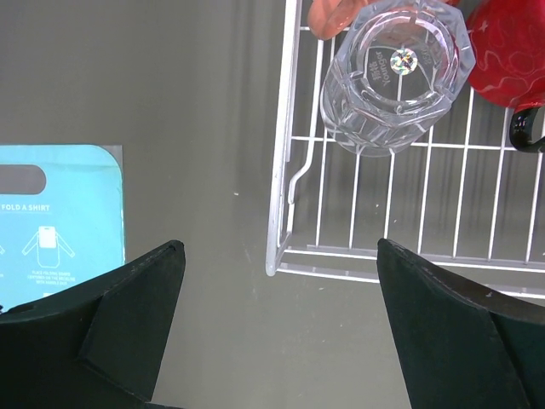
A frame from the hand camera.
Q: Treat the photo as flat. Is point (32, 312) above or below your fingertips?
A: Below.
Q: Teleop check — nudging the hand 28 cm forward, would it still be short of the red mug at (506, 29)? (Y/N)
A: N.
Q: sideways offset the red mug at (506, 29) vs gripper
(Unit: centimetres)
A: Right 12.8 cm.
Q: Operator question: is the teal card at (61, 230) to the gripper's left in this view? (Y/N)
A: Y.
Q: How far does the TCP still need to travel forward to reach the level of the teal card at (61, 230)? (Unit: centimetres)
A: 11.7 cm.
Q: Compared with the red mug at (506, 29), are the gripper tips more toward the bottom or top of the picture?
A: Bottom.
